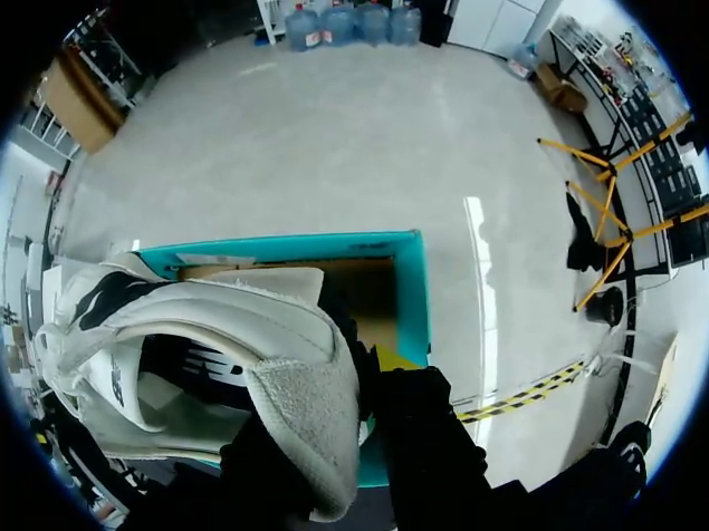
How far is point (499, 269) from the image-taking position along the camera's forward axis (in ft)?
3.682

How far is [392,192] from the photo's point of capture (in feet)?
3.859

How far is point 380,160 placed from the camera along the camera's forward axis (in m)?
1.202

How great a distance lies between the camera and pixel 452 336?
3.555ft

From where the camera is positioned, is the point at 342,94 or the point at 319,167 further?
the point at 342,94

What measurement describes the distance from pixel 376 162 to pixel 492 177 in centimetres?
72.4

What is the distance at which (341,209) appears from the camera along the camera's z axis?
3.821ft

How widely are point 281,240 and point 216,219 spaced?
1220 mm

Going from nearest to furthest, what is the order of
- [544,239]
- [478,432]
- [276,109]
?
[478,432], [544,239], [276,109]

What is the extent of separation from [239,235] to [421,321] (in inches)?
46.33

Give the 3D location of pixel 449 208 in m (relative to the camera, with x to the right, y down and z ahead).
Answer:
(0.507, -0.305, 1.166)

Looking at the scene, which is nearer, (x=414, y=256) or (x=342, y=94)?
(x=414, y=256)

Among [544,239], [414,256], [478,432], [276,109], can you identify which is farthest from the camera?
[276,109]

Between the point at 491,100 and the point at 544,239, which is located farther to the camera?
the point at 491,100

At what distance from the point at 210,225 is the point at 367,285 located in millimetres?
1199

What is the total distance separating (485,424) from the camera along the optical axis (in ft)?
3.316

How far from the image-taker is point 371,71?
4.313 feet

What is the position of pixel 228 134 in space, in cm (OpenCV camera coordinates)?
(-85.5, -88.3, 125.5)

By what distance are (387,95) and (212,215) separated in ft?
4.445

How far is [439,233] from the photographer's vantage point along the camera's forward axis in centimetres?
114.8

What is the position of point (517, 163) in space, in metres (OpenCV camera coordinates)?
(1.106, -0.686, 1.214)

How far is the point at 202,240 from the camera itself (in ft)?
3.781

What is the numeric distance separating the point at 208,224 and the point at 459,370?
159.9cm
